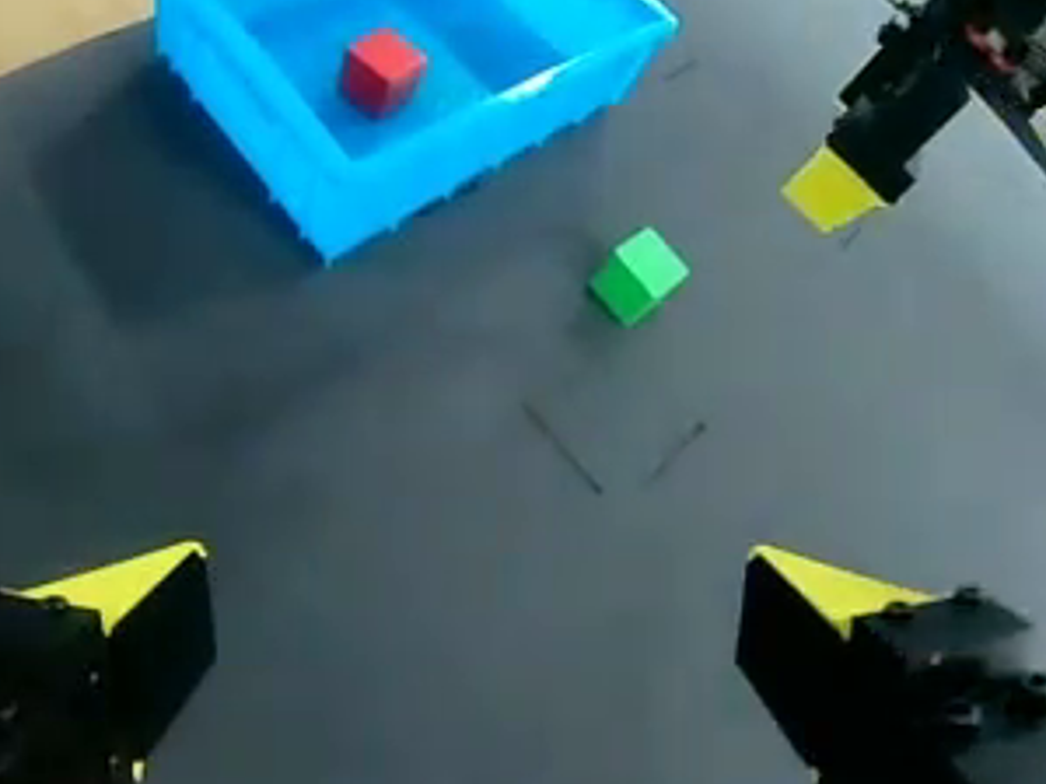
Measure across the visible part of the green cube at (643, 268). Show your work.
True size ≈ 4.3 cm
Edge pixels: (603, 309), (667, 245)
Size in pixels = sqrt((667 - 603)^2 + (309 - 245)^2) = 91 px
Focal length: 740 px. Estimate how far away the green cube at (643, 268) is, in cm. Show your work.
Depth = focal length * true size / size in pixels = 740 * 4.3 / 91 = 35.0 cm
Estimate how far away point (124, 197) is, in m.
0.30
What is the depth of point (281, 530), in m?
0.26
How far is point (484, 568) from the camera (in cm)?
27.2
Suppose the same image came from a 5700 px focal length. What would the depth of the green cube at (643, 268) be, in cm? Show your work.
Depth = focal length * true size / size in pixels = 5700 * 4.3 / 91 = 269.3 cm
